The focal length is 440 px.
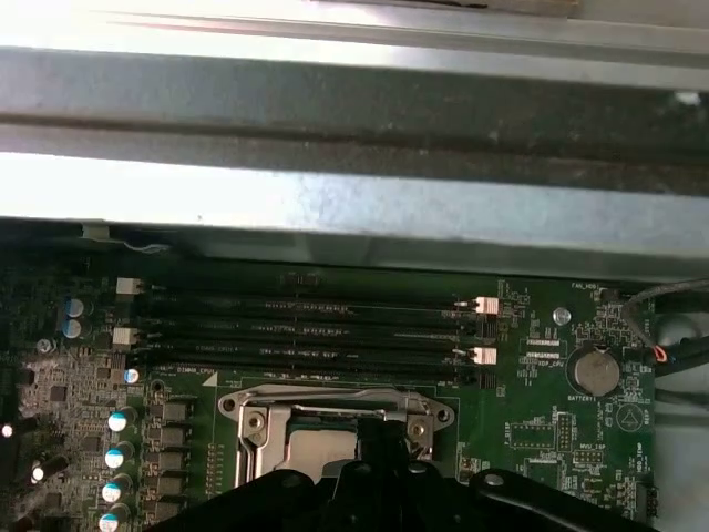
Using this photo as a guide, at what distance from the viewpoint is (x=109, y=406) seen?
19.0 centimetres

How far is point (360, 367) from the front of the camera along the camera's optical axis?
19.2cm

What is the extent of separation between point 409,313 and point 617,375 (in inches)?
3.75

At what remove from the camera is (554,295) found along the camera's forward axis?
198 mm

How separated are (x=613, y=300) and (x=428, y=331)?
0.283 ft

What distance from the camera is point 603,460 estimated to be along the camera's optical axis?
0.637 ft

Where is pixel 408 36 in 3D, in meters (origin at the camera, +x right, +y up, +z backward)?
(0.030, 0.124, -0.230)

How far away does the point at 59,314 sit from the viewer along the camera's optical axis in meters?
0.192

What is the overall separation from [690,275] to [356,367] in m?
0.137

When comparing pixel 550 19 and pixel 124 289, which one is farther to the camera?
pixel 550 19

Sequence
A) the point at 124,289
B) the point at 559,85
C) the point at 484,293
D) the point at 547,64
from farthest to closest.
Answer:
the point at 547,64 → the point at 484,293 → the point at 124,289 → the point at 559,85

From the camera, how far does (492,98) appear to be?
47 mm

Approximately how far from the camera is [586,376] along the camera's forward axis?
19.0cm

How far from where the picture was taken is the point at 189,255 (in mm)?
195

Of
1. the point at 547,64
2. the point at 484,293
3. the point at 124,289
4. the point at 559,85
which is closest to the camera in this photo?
the point at 559,85

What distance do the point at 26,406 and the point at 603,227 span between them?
22.9 centimetres

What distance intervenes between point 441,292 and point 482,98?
0.153 m

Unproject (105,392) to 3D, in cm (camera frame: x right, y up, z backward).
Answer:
(-10.7, -5.3, -19.0)

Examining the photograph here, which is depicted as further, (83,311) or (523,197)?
(83,311)

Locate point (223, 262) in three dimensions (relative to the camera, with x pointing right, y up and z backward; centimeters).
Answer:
(-5.7, 0.4, -19.5)

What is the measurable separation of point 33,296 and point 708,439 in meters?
0.322

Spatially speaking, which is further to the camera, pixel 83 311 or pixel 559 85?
pixel 83 311

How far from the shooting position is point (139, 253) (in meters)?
0.193
